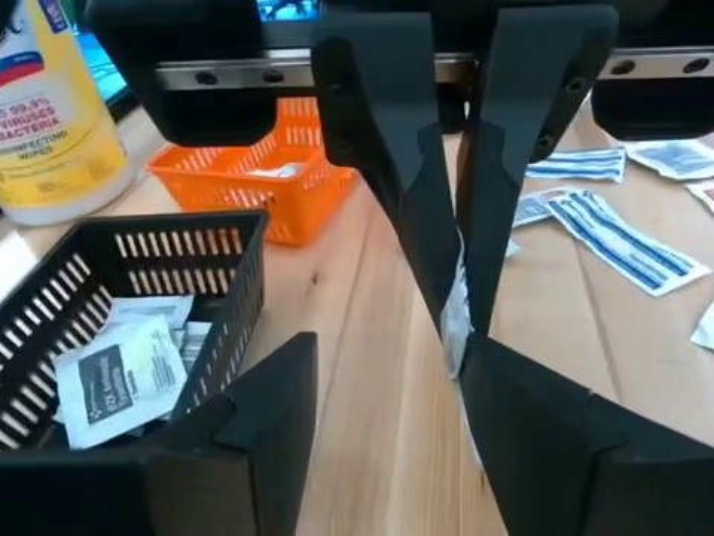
Input: If you were aiming the camera, would you swing it right or left to put the small white packet seen at (683, 158) dead centre?
Output: right
Input: Nudging the small white packet seen at (683, 158) sideways with fingers on its right side in the camera's view: toward the gripper or away from the gripper?
Output: toward the gripper
Input: For the shortest reach from an image edge to the basket seen at (204, 176), should the arm enter from the left or right edge?
Output: left
